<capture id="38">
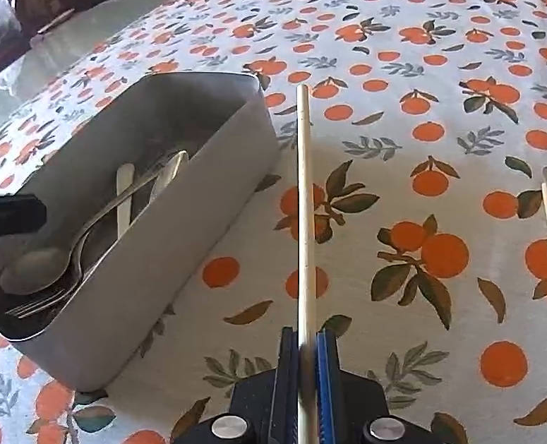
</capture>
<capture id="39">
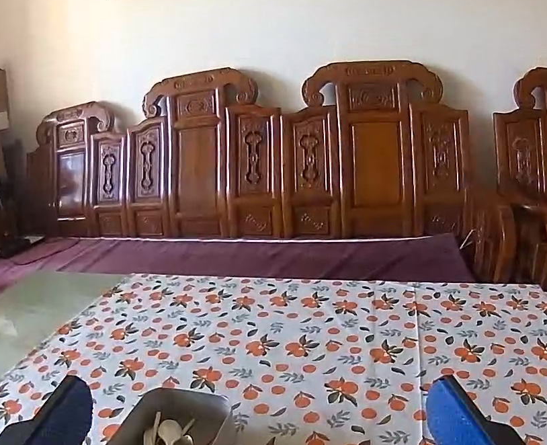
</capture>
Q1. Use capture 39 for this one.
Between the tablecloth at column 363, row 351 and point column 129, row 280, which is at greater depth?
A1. Point column 129, row 280.

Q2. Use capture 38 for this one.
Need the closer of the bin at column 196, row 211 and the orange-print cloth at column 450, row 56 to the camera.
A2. The bin.

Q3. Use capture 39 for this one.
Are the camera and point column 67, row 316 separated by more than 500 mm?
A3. Yes.

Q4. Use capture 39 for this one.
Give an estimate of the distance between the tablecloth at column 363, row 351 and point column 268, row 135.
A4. 1109 mm.

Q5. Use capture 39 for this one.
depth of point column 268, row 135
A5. 1587 mm.

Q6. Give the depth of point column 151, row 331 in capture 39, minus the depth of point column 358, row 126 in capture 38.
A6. 449 mm.

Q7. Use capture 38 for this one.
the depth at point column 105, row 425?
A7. 183 mm.

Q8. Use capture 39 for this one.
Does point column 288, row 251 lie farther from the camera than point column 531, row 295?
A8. Yes.

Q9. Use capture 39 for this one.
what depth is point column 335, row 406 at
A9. 510 mm.

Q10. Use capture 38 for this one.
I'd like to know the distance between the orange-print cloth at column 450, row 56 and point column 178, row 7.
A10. 495 mm.

